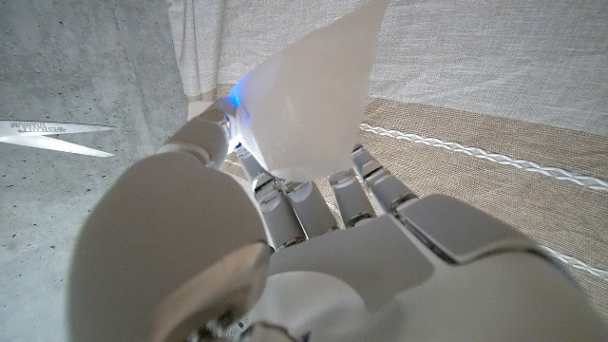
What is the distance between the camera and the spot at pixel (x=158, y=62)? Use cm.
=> 72.4 centimetres
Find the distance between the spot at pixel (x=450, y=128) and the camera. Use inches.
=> 13.3 inches
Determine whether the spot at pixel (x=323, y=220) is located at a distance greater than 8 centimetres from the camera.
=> yes
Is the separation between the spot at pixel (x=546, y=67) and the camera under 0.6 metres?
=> yes
